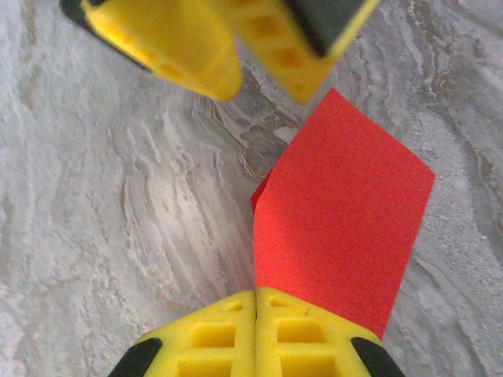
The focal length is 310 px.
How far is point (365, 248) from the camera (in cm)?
17.1
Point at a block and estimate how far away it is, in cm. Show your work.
Location: (341, 202)
Opposite edges: (268, 176), (414, 237)
Span in the image = √((414 − 268)² + (237 − 176)²) = 158 px
Real span ≈ 9.9 cm
Depth = focal length × real span / span in the image = 310 × 9.9 / 158 = 19.4 cm
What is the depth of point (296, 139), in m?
0.201
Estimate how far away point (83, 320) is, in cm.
14.3
